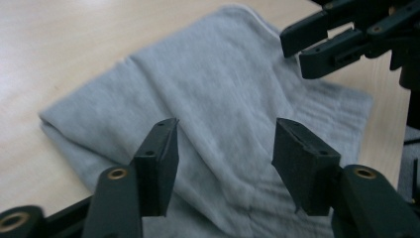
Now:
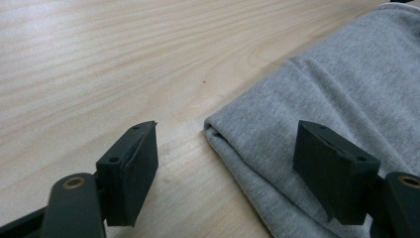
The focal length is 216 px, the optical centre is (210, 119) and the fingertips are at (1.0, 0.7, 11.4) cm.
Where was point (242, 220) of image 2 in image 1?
[69, 187]
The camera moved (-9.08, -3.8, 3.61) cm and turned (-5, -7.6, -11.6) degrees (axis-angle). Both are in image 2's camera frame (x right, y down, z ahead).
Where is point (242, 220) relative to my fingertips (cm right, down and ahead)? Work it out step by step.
In image 1: (69, 187)
Lens distortion: small
Corrected for the turn = (69, 187) rotated by (5, 7.6, 11.6) degrees = (101, 139)
Disparity in x = 101 - 242 = -141 px
Pixels from centre = 101 - 210 = -109 px
Depth = (focal length * move right - pixels from centre * move ahead) / disparity = (216 * (-9.08) - (-109) * 3.61) / (-141) = (-1961.28 - (-393.49)) / (-141) = -1567.79 / (-141) = 11.1 cm
Right of the camera = (x - centre x) * depth / focal length = (242 - 210) * 11.1 / 216 = 1.6 cm
Down from the camera = (y - centre y) * depth / focal length = (220 - 119) * 11.1 / 216 = 5.2 cm
Offset = (right, down, depth) - fingertips = (1.6, 5.2, 11.1) - (1.0, 0.7, 11.4) = (0.6, 4.5, -0.3) cm
Is that point where the fingertips would close? no
